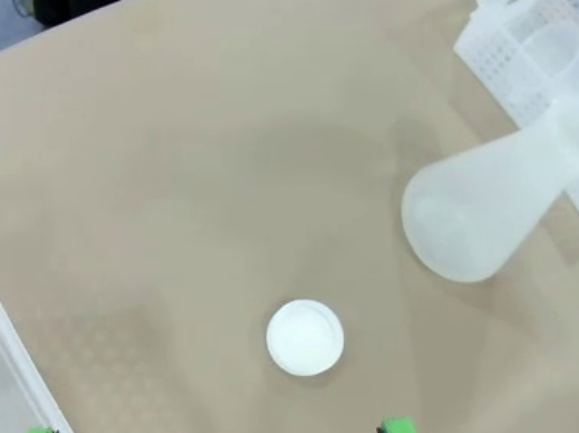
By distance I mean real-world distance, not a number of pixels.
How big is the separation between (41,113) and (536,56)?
494 millimetres

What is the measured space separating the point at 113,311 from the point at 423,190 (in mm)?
254

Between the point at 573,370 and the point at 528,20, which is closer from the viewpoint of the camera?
the point at 573,370

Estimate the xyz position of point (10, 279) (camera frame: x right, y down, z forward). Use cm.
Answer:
(-18.3, 3.8, 33.5)

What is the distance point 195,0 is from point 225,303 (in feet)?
0.915

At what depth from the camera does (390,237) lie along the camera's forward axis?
17.40 inches

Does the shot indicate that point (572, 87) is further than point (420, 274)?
Yes

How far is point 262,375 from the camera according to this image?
0.365 meters

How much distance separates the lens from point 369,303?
41.2cm

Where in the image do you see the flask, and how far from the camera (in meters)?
(497, 197), 0.378 meters

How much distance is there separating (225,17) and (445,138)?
0.226m

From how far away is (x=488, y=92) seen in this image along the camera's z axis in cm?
55.4

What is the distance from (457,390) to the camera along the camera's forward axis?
408mm

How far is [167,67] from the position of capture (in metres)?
0.440

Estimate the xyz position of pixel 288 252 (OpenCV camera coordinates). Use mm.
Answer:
(0, 26, 407)

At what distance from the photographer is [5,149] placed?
1.208 feet

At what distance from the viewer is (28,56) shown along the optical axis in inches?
15.92

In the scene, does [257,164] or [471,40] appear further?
[471,40]
